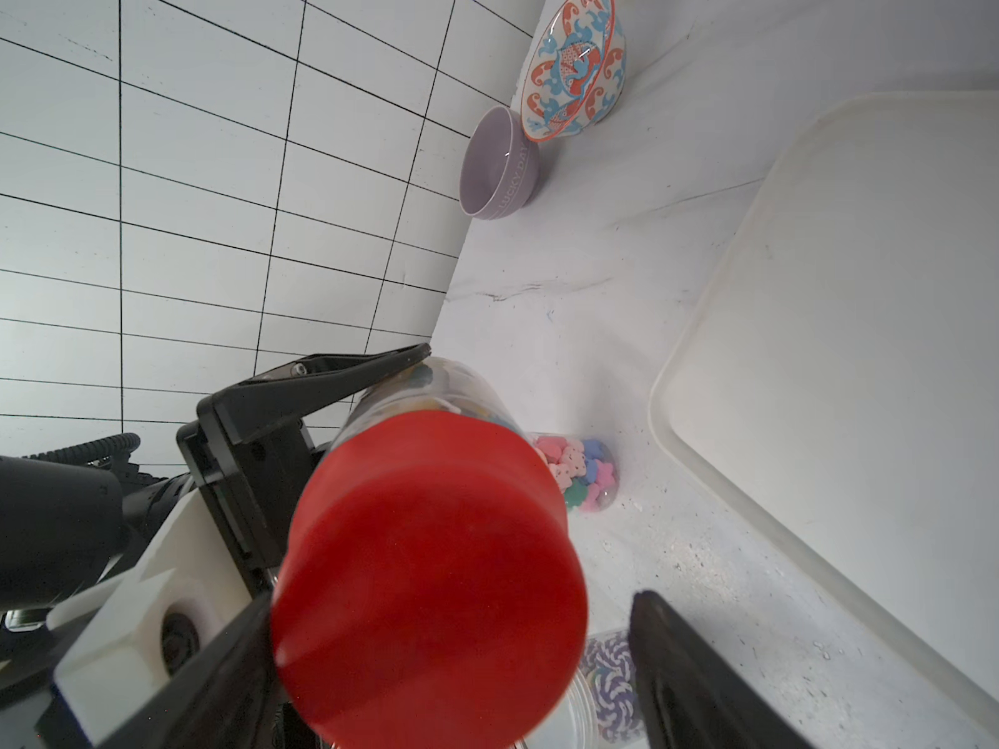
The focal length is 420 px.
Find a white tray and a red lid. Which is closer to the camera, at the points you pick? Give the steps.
White tray: at (864, 394), depth ≈ 21.9 cm
Red lid: at (431, 604), depth ≈ 7.8 cm
Comparison: 7.8 < 21.9
Closer: red lid
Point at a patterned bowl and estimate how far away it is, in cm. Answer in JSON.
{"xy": [577, 66], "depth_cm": 42.7}
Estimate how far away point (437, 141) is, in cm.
60.1
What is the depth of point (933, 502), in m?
0.194
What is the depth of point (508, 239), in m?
0.537
